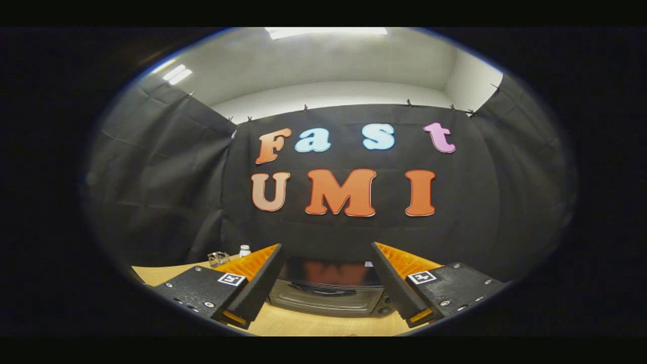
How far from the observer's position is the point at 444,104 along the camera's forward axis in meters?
1.30

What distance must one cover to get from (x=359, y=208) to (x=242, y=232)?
781mm

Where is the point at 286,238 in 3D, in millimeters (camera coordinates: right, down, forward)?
(-234, 330, 890)

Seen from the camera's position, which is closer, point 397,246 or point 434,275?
point 434,275

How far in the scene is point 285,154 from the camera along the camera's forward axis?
100.1cm

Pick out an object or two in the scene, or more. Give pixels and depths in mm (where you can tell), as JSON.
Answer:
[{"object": "small clear container", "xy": [218, 259]}, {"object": "pale wooden tabletop", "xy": [303, 326]}, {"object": "small white bottle", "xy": [244, 251], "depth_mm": 534}, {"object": "dark curved bar handle", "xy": [323, 290]}, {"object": "black cloth wall", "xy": [167, 191]}]

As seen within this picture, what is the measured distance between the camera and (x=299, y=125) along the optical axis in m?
1.03

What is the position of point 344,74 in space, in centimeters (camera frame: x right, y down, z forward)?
(20.7, -161.8, 156.4)

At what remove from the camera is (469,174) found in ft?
2.28

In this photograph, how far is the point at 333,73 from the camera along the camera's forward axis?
1562 mm

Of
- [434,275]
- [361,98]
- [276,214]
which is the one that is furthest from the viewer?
[361,98]

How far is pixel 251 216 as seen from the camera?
3.218ft

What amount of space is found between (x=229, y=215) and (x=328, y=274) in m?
0.92

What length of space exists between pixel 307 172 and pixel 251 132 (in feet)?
2.15

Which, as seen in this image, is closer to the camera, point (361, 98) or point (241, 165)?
point (241, 165)

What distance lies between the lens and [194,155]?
0.82m

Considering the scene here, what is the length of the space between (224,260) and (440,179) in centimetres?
115.2

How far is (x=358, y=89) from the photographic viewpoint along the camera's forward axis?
1550 millimetres
